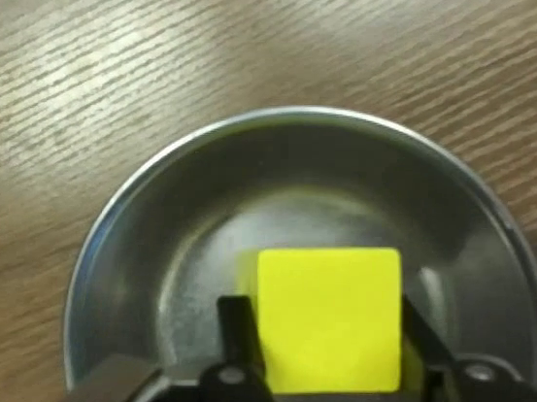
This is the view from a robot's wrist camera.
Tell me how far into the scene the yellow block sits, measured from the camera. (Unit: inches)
6.2 inches
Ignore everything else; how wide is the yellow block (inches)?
1.3 inches
